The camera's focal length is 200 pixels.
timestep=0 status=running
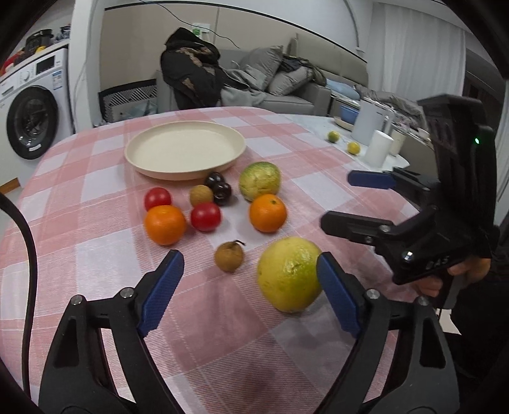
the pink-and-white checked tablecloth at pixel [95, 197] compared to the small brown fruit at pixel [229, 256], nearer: the small brown fruit
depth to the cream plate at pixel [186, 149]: 31.4 centimetres
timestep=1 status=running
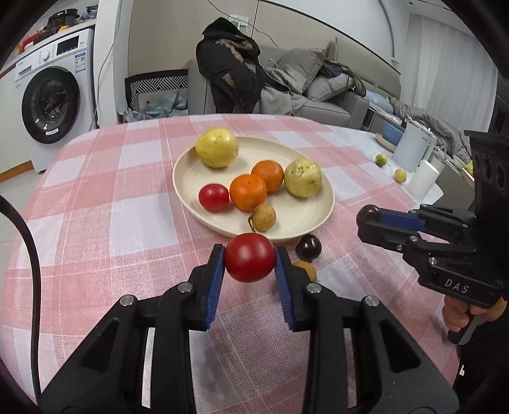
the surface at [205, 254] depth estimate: 16.9 centimetres
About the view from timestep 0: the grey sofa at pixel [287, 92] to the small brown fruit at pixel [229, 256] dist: 158.2 centimetres
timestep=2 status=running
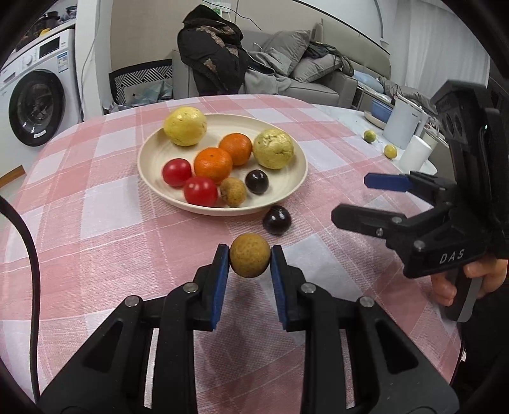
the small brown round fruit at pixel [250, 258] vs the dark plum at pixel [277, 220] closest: the small brown round fruit
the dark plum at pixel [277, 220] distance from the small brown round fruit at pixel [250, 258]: 6.0 centimetres
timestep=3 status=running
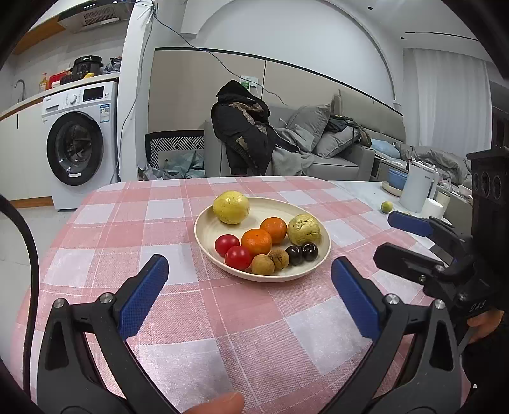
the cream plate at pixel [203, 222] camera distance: 28.4 centimetres
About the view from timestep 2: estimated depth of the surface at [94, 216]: 15.4 centimetres
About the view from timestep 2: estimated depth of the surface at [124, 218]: 15.9 centimetres
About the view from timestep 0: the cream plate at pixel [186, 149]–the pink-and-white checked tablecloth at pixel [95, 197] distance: 17.0 centimetres
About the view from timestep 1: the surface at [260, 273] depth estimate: 11.0 centimetres
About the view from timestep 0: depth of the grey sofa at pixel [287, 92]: 140.2 centimetres
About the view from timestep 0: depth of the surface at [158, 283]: 7.6 centimetres
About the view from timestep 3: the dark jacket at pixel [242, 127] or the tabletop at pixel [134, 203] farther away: the dark jacket
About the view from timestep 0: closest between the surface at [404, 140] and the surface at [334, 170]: the surface at [334, 170]
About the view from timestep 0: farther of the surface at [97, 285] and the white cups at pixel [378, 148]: the white cups at pixel [378, 148]
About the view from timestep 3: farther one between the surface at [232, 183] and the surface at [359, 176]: the surface at [359, 176]
